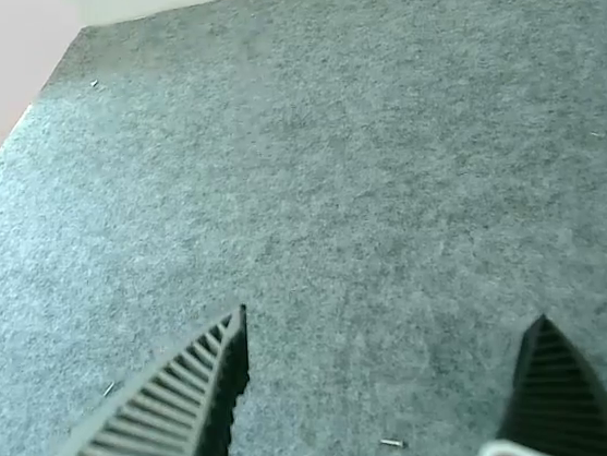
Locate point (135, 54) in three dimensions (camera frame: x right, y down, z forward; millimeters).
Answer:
(-153, -158, 451)

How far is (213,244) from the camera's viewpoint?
291 mm

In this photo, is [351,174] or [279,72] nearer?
[351,174]

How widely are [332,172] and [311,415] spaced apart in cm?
13.7

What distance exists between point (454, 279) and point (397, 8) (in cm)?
22.2

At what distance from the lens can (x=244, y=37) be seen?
1.320 feet

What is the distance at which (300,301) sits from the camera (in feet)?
0.82

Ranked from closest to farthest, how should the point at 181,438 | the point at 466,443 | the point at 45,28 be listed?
the point at 181,438
the point at 466,443
the point at 45,28

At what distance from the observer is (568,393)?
0.299ft

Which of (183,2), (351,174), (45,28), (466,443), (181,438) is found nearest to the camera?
(181,438)

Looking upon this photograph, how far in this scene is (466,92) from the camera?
11.41 inches

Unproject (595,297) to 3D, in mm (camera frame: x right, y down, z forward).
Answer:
(121, 29, 204)

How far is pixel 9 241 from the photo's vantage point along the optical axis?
0.36 m

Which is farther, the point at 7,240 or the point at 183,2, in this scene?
the point at 183,2

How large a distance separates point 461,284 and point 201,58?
292 millimetres

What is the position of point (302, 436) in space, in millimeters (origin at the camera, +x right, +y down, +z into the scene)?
(0, 90, 213)

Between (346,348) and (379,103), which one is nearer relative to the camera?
(346,348)

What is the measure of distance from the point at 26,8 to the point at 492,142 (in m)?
0.51

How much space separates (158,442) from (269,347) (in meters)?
0.16

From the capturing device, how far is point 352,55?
34.4cm

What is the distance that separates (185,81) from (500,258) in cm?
28.3

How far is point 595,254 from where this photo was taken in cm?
21.4

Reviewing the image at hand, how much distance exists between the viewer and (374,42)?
0.34 m
